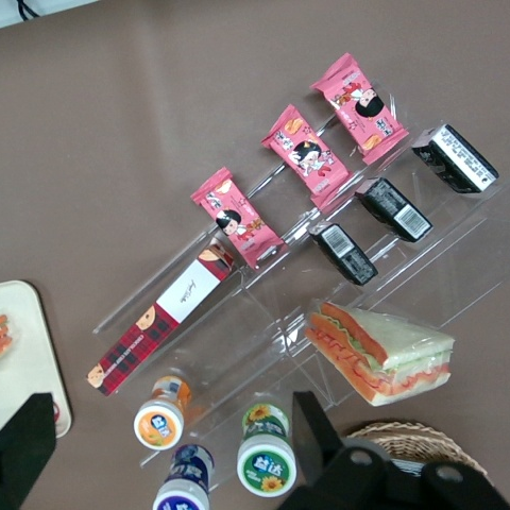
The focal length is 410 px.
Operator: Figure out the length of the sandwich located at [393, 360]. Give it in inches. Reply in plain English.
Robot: 5.6 inches or so.
